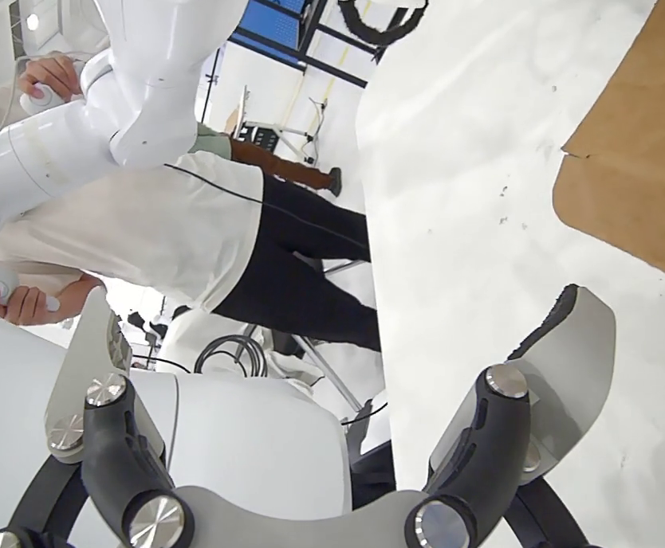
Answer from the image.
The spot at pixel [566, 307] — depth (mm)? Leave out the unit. 94
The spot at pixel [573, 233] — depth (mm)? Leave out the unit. 198
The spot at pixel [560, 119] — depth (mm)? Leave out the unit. 221
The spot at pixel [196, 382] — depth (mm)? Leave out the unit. 397
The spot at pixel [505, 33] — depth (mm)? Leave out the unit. 285
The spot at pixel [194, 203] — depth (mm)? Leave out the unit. 749
